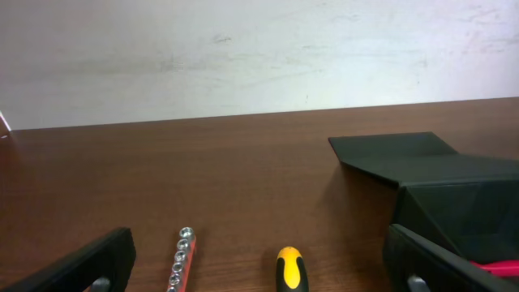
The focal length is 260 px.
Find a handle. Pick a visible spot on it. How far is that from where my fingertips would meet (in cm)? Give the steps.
Where the fingertips would meet: pixel (257, 240), depth ~ 9.5 cm
Handle: pixel (290, 271), depth ~ 23.5 cm
Forward = object depth - fingertip depth = 23.5 - 9.5 = 14.0 cm
Right of the fingertips ~ 2.8 cm
Down from the fingertips ~ 7.8 cm
Distance = sqrt(forward**2 + right**2 + down**2) = sqrt(14.0**2 + 2.8**2 + 7.8**2) = 16.3 cm
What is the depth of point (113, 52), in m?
0.523
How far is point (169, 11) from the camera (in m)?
0.499
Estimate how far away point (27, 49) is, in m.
0.507
